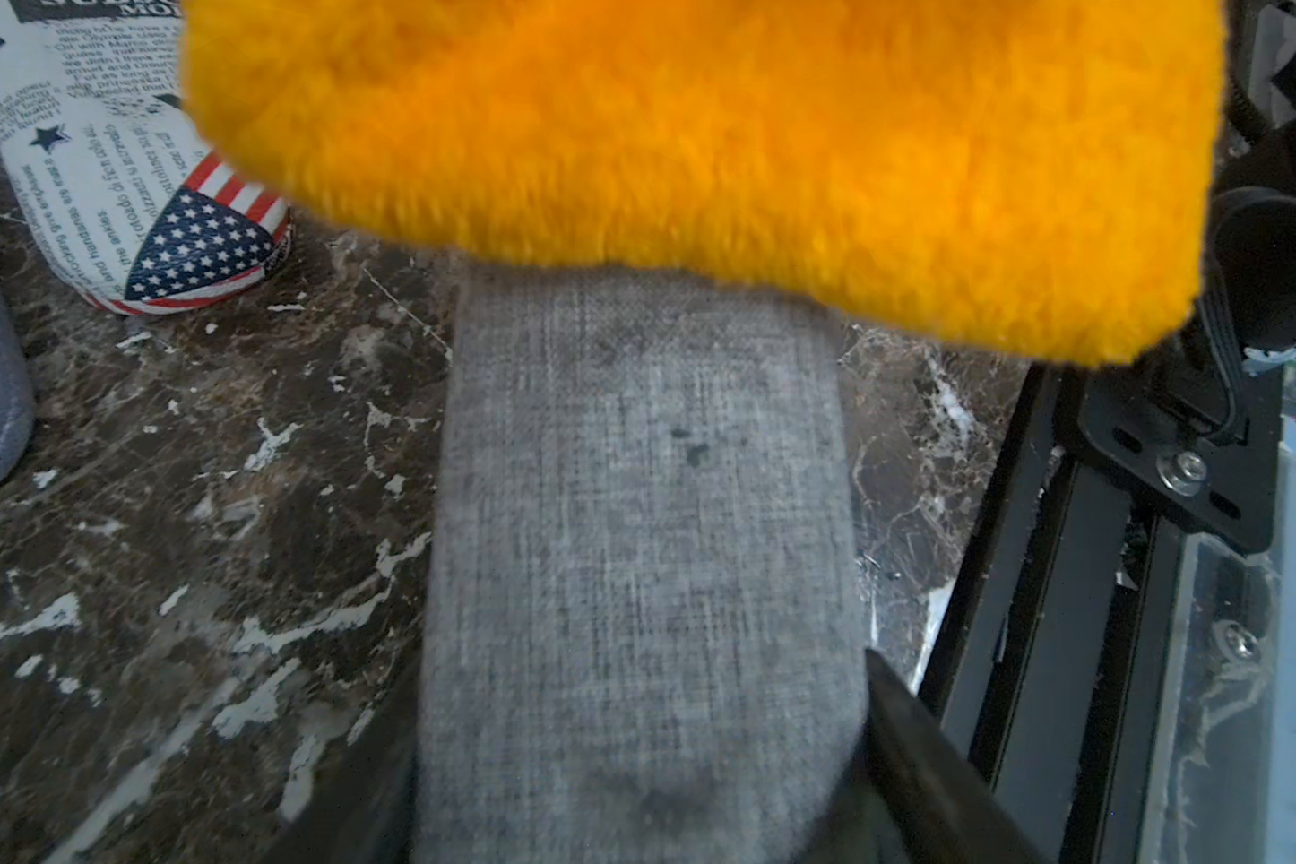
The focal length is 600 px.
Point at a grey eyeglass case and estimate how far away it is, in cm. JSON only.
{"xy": [640, 551], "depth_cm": 7.6}
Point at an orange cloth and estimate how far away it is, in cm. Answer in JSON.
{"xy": [725, 87], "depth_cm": 7.1}
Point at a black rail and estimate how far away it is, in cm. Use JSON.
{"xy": [1032, 643], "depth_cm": 18.1}
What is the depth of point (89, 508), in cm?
15.7
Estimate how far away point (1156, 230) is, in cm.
7.6
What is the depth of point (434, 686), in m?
0.072
